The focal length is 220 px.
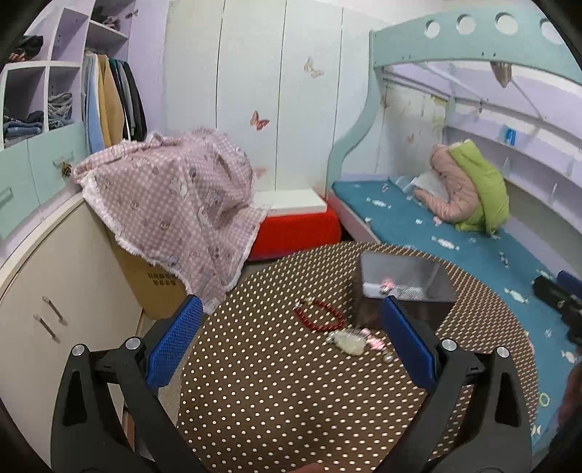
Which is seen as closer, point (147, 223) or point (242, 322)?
point (242, 322)

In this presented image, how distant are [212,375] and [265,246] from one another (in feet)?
3.737

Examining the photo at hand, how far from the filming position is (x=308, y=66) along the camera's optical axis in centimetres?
114.3

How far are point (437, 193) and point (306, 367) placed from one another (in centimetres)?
144.6

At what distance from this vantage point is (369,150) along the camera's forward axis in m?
1.534

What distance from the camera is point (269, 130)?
1338mm

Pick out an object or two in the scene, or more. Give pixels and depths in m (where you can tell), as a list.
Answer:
- round polka-dot table [291,400]: 0.194 m
- pink checked blanket [175,204]: 0.682 m
- red bead bracelet [320,315]

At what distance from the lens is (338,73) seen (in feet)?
3.914

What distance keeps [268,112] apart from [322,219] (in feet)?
2.531

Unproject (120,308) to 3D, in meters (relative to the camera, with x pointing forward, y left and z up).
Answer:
(0.761, 0.785, -0.340)

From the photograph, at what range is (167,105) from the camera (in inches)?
42.00

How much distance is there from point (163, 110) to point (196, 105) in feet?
0.720

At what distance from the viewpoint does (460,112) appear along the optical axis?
131.9cm

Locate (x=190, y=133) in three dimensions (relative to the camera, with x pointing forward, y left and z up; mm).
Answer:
(1034, 542, 544)

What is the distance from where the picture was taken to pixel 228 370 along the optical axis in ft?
0.725

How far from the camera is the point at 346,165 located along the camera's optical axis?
1556 mm

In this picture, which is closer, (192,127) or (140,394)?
(140,394)

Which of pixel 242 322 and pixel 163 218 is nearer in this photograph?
pixel 242 322
